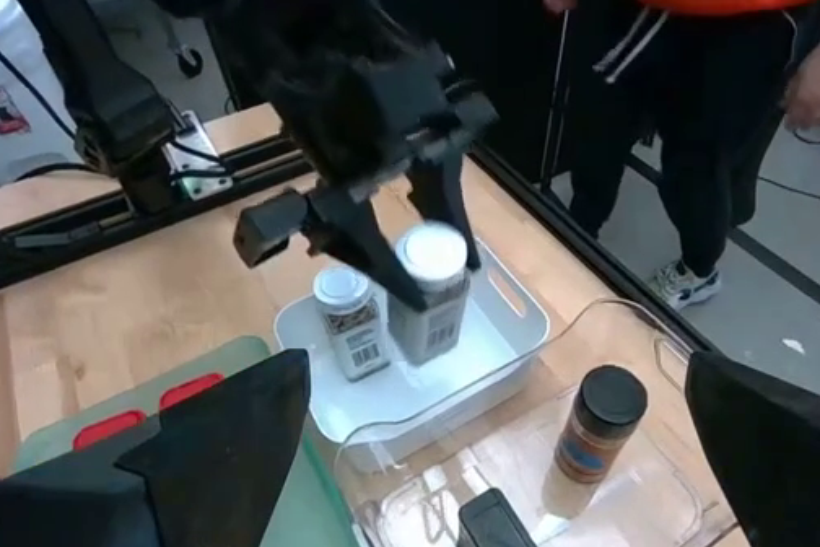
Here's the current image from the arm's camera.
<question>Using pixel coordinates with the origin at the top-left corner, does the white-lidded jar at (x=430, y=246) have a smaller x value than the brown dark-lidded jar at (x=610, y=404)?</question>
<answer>Yes</answer>
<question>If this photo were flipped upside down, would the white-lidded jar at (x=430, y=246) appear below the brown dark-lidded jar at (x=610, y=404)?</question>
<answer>Yes</answer>
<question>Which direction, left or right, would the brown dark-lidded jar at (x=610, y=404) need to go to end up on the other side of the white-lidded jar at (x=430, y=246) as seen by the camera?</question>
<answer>Left</answer>
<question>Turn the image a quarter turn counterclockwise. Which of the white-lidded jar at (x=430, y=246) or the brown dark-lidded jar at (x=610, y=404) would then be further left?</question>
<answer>The white-lidded jar</answer>
